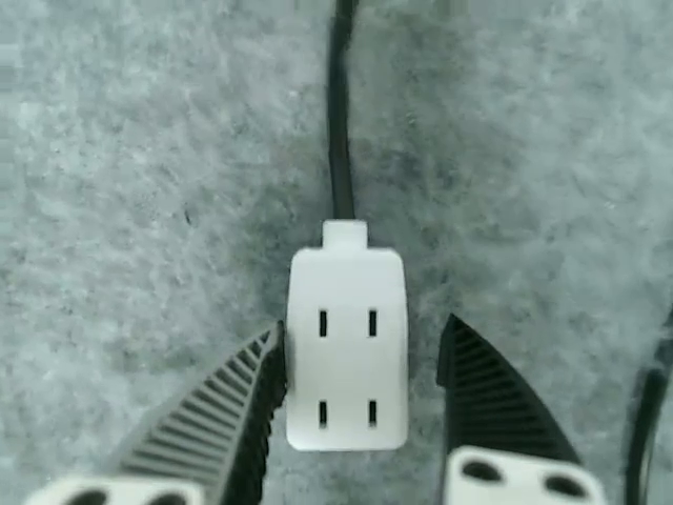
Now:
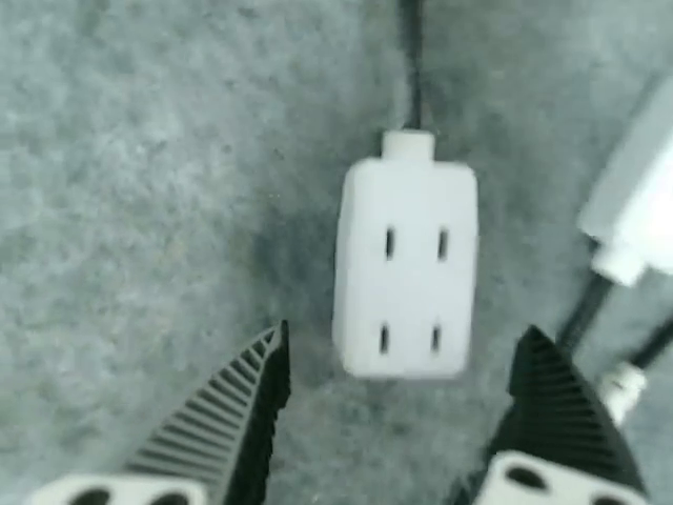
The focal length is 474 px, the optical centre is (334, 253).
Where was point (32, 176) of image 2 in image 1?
[206, 131]
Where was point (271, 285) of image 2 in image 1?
[425, 197]
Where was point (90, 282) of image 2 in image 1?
[266, 220]
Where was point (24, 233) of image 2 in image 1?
[205, 183]
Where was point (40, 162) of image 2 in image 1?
[211, 117]
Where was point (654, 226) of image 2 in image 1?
out of view
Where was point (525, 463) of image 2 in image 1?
on the gripper
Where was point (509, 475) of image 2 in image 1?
on the gripper
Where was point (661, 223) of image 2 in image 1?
out of view
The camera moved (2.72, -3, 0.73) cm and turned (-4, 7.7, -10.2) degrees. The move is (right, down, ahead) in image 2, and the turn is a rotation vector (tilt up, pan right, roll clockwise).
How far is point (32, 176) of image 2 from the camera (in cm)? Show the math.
Same point in image 1: (206, 131)
Lens distortion: small
Corrected for the turn = (206, 131) rotated by (4, -7.7, 10.2) degrees = (160, 61)
Shift in x = 160 − 32 = 128 px
Pixels from centre = 160 − 334 = -174 px
Depth = (focal length × move right − pixels from centre × move ahead) / shift = (474 × 2.72 − (-174) × 0.73) / 128 = (1289.28 − (-127.02)) / 128 = 1416.3 / 128 = 11.1 cm
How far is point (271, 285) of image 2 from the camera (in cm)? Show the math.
Same point in image 1: (425, 197)
Lens distortion: small
Corrected for the turn = (425, 197) rotated by (4, -7.7, 10.2) degrees = (372, 176)
Shift in y = 176 − 285 = -109 px
Pixels from centre = 176 − 253 = -77 px
Depth = (focal length × move down − pixels from centre × move ahead) / shift = (474 × (-3) − (-77) × 0.73) / (-109) = (-1422 − (-56.21)) / (-109) = -1365.79 / (-109) = 12.5 cm
